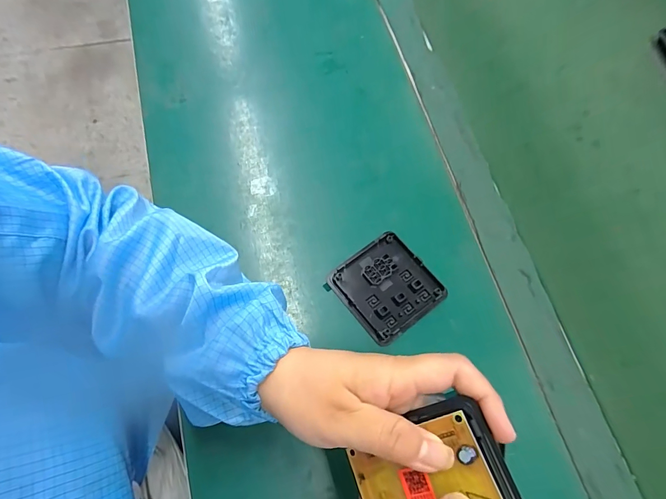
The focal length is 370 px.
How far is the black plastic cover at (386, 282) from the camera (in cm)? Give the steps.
Edge pixels: (355, 253), (417, 322)
Real size: about 8.4 cm
Apparent size = sqrt((417 - 355)^2 + (322 - 253)^2) = 93 px
Depth = focal length * real size / apparent size = 370 * 8.4 / 93 = 33.4 cm
